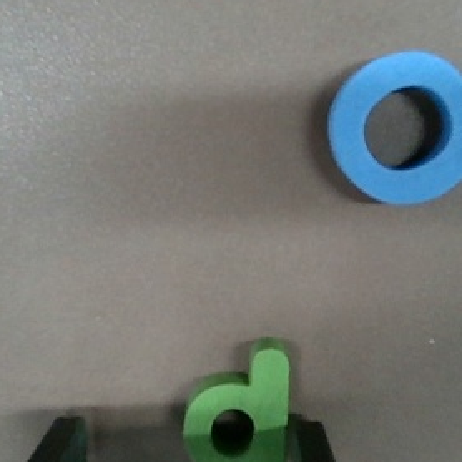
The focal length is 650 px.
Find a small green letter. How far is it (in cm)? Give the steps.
Position in the image: (235, 412)
Opposite edges: (188, 407), (288, 407)
Span in the image = 288 - 188 = 100 px
Actual span ≈ 2.3 cm
Distance = focal length * actual span / span in the image = 650 * 2.3 / 100 = 14.9 cm
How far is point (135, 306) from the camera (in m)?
0.15
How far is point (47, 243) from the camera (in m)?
0.15
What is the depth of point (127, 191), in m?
0.15
